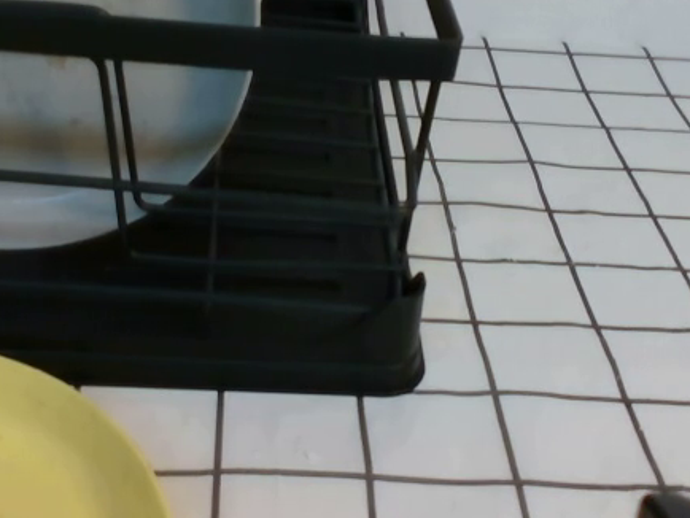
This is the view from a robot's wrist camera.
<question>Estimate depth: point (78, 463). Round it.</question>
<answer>29 cm</answer>
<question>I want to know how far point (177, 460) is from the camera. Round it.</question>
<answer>30 cm</answer>
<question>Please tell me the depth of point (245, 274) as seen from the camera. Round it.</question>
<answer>35 cm</answer>
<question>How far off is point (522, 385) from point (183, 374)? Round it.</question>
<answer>12 cm</answer>
